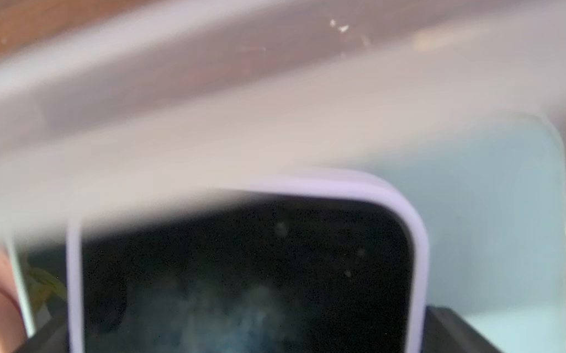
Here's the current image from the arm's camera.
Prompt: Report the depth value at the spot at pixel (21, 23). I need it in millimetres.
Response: 107 millimetres

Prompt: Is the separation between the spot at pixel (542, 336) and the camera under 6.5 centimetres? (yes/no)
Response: No

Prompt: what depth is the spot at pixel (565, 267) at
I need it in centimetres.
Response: 12.2 centimetres

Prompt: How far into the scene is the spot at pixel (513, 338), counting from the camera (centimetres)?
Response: 12.8 centimetres

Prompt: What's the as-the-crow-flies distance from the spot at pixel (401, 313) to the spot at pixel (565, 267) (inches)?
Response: 2.4 inches

